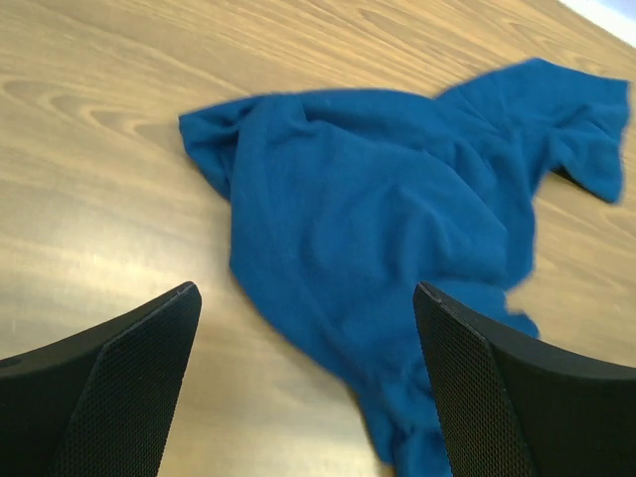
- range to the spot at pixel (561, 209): 0.377 m.
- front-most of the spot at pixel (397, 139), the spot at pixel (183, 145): The spot at pixel (183, 145).
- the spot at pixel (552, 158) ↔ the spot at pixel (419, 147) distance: 0.145 m.
